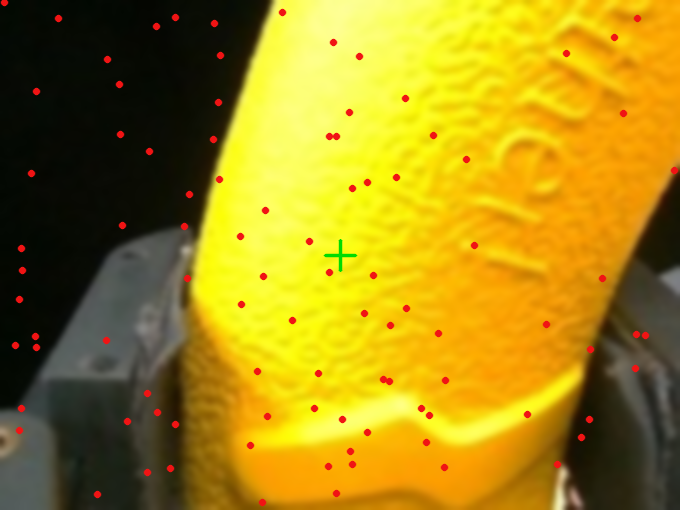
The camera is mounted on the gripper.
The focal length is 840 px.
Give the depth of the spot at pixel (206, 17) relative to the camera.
roughly 42 inches
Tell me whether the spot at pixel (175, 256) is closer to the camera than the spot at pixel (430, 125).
no
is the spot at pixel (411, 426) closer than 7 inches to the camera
yes
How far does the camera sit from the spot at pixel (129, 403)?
roughly 3 inches
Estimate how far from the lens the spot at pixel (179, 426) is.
roughly 3 inches
